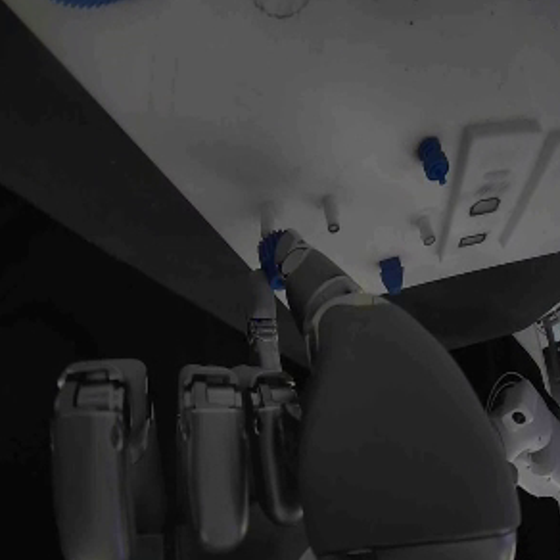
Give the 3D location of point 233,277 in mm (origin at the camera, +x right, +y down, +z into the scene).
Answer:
(-42, -2, 231)

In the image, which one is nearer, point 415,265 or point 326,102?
point 326,102

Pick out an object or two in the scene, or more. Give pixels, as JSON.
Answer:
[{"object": "board", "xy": [428, 56]}]

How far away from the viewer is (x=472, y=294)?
0.289 metres

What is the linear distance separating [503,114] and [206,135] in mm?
157

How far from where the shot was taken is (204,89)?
102 mm

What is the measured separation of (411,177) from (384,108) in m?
0.048

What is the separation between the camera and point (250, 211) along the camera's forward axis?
0.542ft

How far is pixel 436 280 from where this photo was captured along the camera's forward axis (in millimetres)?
260

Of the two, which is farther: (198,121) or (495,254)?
(495,254)

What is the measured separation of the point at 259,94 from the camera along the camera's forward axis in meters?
0.107

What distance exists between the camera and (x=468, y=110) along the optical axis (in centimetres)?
10.5

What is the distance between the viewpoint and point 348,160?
0.452 feet

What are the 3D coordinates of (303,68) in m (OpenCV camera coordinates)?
(0.008, -0.073, 0.099)

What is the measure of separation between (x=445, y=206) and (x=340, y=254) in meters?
0.088

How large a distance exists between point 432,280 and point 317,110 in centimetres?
21.9

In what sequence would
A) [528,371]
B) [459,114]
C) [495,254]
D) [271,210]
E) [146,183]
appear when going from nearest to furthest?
[459,114] → [146,183] → [271,210] → [495,254] → [528,371]

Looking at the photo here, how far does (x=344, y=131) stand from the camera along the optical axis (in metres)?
0.123
